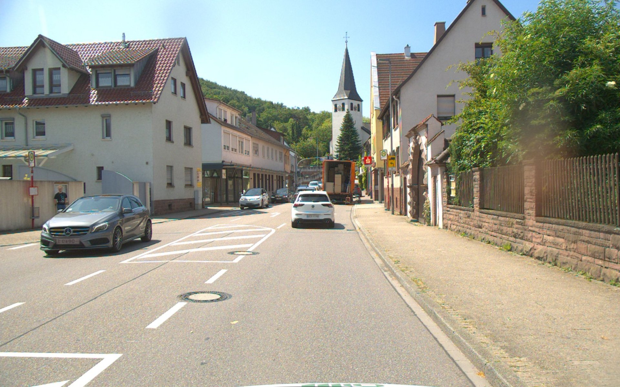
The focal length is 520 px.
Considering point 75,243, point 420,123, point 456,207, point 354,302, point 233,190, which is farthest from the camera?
point 233,190

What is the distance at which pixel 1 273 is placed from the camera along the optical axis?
10378mm

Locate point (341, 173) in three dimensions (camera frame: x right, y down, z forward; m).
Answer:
(2.71, -1.69, 52.89)

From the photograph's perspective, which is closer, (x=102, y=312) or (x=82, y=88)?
(x=102, y=312)

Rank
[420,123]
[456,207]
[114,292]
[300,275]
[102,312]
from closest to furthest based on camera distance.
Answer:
[102,312] < [114,292] < [300,275] < [456,207] < [420,123]

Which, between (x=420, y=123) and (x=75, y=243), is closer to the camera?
(x=75, y=243)

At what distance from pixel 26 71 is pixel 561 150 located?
110 feet

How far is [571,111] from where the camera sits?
34.3 ft

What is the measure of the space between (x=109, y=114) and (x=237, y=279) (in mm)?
27380

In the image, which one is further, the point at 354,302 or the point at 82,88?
the point at 82,88

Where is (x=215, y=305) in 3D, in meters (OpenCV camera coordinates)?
(-1.34, 1.48, 7.01)

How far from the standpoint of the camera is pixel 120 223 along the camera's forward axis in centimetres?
1356

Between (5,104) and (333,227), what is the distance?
25076mm

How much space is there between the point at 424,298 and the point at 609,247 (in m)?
2.91

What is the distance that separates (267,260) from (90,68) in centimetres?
2725

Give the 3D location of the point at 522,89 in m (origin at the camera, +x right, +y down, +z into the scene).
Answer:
(4.52, -2.11, 11.38)

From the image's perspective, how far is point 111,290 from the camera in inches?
307

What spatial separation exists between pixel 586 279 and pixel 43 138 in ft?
112

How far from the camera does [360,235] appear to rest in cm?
1756

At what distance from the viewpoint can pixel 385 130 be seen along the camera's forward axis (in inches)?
1511

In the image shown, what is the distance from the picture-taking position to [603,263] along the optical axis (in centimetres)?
774

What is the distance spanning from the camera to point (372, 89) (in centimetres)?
5199

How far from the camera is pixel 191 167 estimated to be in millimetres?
39154
